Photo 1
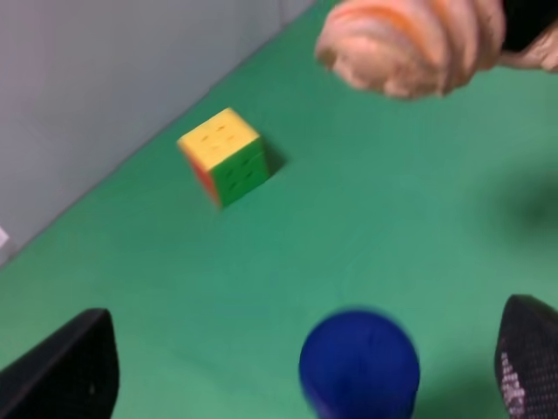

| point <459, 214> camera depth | 402mm |
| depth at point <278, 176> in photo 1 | 476mm |
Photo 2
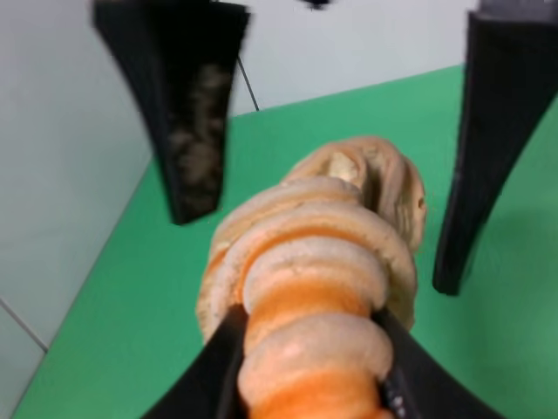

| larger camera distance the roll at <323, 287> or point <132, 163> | point <132, 163> |
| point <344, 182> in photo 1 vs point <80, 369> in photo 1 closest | point <80, 369> in photo 1 |
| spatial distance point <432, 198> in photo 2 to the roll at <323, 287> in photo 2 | 405mm |
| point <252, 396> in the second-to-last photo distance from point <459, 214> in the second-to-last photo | 201mm |
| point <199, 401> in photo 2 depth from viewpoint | 83mm |
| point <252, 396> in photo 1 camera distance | 344mm |
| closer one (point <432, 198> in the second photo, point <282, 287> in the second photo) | point <282, 287> in the second photo |
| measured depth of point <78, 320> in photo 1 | 114mm |
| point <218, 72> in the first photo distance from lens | 680mm |
